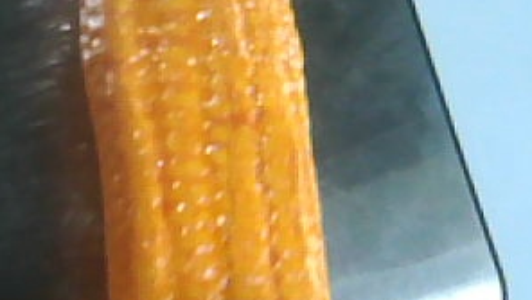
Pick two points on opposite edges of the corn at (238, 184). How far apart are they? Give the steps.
Physical size ≈ 3.9 cm
Opposite edges: (105, 197), (314, 177)
Apparent size = √((314 - 105)² + (197 - 177)²) = 210 px
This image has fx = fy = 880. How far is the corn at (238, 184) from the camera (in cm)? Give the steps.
Distance from the camera = focal length · physical size / apparent size = 880 · 3.9 / 210 = 16.3 cm
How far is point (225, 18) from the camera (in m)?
0.16
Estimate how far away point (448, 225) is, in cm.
21.4
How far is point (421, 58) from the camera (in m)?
0.21
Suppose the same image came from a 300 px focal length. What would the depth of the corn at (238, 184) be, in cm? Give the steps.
Distance from the camera = focal length · physical size / apparent size = 300 · 3.9 / 210 = 5.6 cm
